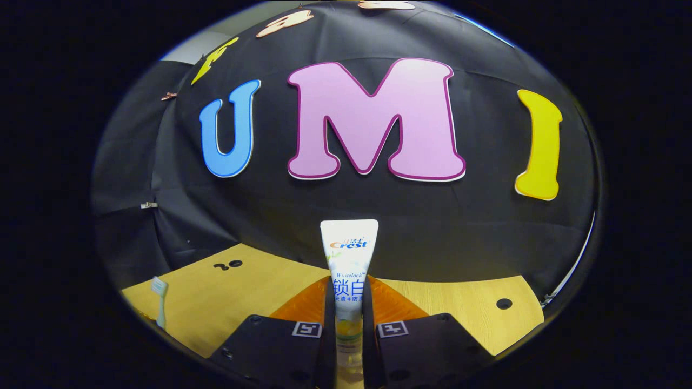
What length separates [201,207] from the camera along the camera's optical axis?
59.0cm

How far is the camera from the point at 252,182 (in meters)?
0.43

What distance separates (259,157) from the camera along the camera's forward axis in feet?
1.26

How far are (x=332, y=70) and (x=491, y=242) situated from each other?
57.2 centimetres

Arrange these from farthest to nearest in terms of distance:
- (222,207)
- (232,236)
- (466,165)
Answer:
(232,236) > (222,207) > (466,165)

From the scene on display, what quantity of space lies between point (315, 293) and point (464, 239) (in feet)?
1.18

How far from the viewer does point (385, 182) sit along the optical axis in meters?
0.33

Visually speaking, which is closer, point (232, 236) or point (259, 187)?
point (259, 187)

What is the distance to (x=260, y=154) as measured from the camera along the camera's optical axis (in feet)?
1.24

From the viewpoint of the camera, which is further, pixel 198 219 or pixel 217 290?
pixel 198 219

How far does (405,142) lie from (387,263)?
330mm

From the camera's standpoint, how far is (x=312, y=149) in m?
0.34

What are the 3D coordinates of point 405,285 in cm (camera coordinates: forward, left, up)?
(40.8, -16.2, -27.1)

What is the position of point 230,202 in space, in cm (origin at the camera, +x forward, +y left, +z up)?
(51.7, 41.4, -1.4)

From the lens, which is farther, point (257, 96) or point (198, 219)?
point (198, 219)

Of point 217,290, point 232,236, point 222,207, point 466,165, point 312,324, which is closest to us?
point 312,324

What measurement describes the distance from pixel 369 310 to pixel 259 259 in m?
0.61

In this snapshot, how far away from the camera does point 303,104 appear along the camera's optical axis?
31.2cm

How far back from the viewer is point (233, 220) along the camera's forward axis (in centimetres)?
56.3

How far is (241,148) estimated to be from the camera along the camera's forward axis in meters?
0.38

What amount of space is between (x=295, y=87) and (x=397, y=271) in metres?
0.58

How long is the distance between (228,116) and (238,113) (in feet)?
0.16

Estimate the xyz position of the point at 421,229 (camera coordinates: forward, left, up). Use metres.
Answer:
(0.343, -0.160, -0.074)
